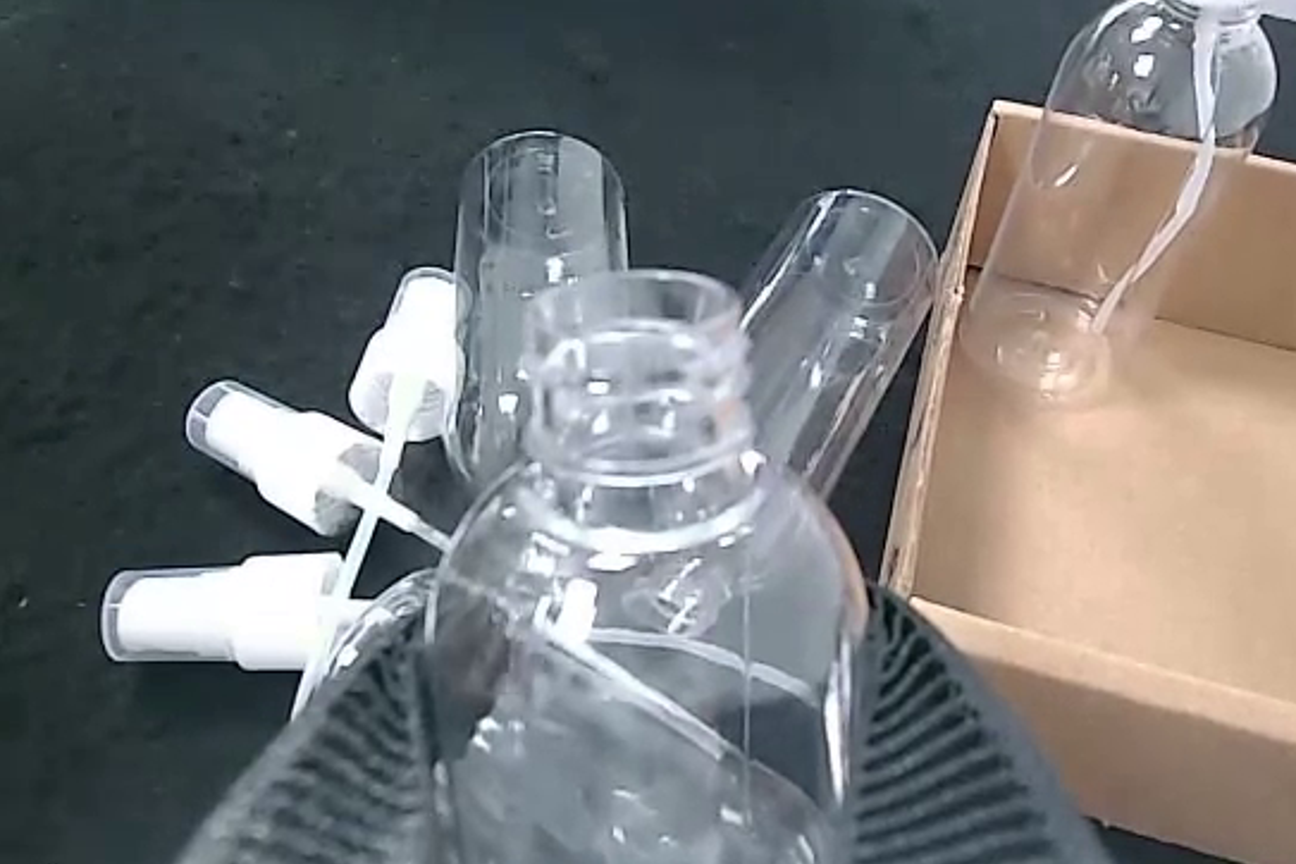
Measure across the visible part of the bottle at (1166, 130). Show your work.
True size ≈ 4.4 cm
Endpoints: (1061, 69), (1232, 169)
Size in the image = √((1232 - 1061)² + (169 - 69)²) = 198 px
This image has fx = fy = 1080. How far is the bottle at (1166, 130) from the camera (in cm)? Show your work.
Distance from the camera = focal length · true size / size in the image = 1080 · 4.4 / 198 = 24.0 cm
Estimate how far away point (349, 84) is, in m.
0.368
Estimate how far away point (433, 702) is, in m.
0.132
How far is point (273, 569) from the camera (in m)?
0.229
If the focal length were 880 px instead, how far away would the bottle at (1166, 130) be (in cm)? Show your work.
Distance from the camera = focal length · true size / size in the image = 880 · 4.4 / 198 = 19.6 cm
